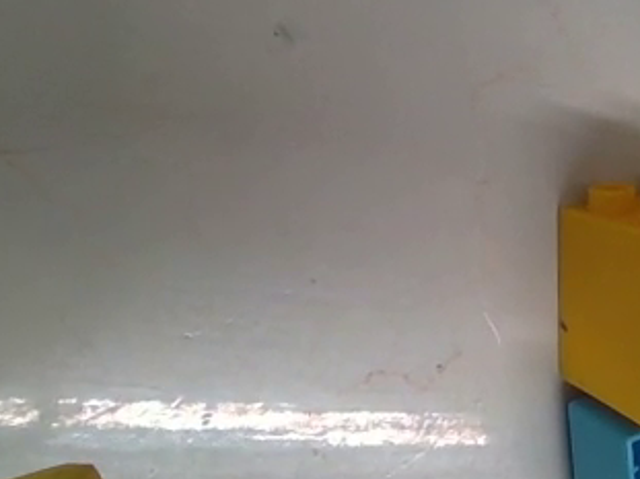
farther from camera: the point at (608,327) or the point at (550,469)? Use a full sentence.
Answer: From the camera's viewpoint, the farther of the point at (608,327) and the point at (550,469) is the point at (550,469).
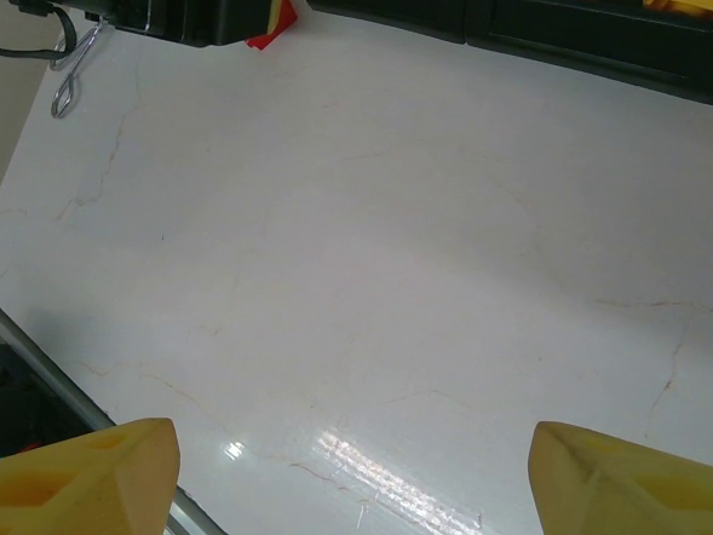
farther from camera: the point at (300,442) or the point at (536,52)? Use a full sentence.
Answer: From the camera's viewpoint, the farther of the point at (300,442) and the point at (536,52) is the point at (300,442).
